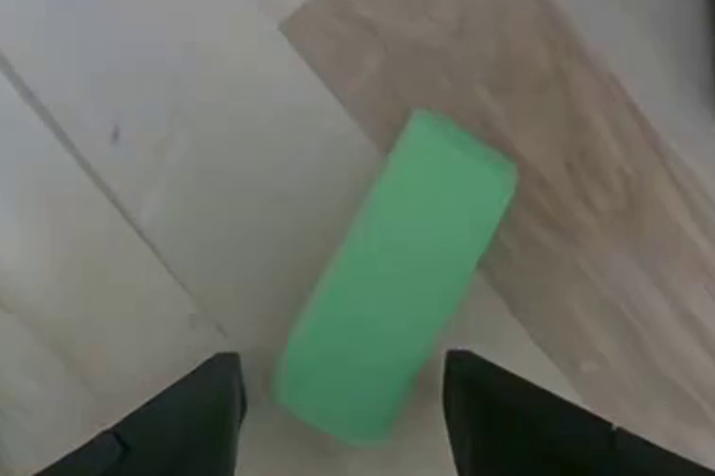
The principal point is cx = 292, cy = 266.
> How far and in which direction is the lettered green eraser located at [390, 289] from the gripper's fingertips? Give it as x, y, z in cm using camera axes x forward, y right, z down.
(-1.1, 0.6, -1.5)
